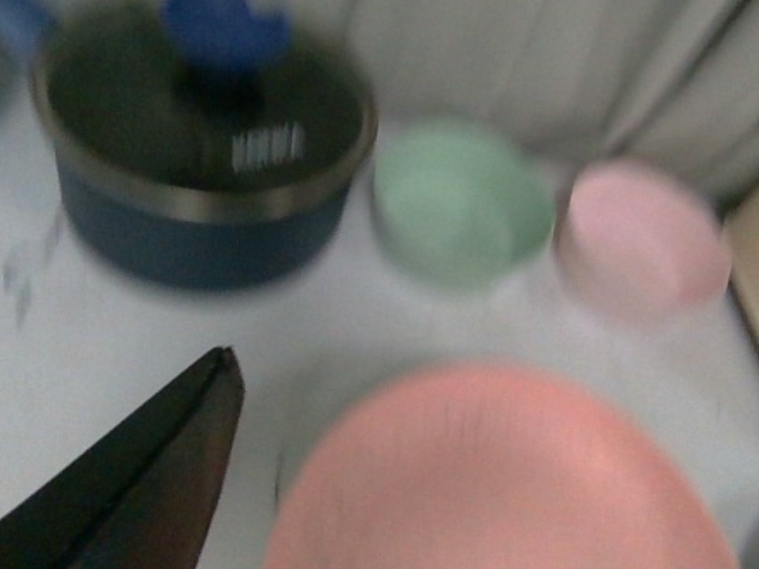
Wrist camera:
Query: What's the vertical misalignment between the gripper heading and the pink plate at x=476, y=488, seen in the wrist cam?
Result: Down by 225mm.
Query: Compute the depth of the pink plate at x=476, y=488 in camera coordinates.
Result: 345mm.
